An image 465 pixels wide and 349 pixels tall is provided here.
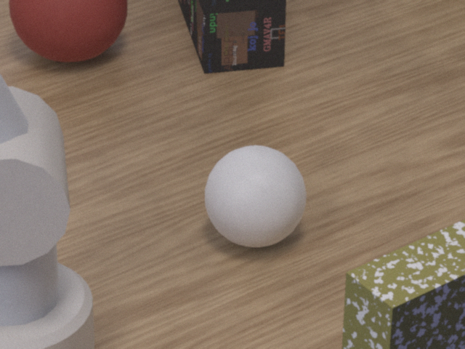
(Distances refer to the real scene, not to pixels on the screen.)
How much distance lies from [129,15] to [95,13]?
0.324 ft

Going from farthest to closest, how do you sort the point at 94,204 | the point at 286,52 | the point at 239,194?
the point at 286,52, the point at 94,204, the point at 239,194

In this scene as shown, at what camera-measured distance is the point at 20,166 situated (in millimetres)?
760

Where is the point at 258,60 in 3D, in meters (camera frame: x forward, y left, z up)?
(1.103, -0.017, 0.075)

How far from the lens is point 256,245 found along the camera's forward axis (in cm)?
92.2

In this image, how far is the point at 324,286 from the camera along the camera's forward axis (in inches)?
35.76

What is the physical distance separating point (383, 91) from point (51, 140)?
0.346 m

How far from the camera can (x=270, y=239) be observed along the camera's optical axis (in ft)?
3.008

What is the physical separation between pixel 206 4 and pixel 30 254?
331 millimetres

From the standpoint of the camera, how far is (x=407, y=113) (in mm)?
1062

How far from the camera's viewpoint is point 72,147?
102.5 cm

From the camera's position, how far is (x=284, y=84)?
1091mm

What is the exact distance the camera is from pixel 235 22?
1.085 m

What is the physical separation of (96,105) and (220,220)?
0.610 feet

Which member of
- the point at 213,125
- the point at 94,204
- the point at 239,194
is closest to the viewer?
the point at 239,194

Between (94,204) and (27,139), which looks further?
(94,204)

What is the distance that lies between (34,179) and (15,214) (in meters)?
0.021

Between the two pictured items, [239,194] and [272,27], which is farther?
[272,27]

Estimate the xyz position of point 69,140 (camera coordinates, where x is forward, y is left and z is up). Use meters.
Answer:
(1.031, 0.101, 0.021)

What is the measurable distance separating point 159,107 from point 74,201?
0.383ft

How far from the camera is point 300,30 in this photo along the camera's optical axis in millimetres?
1154

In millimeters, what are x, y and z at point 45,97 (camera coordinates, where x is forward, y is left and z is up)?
(1076, 121, 50)

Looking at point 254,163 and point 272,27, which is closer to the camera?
point 254,163
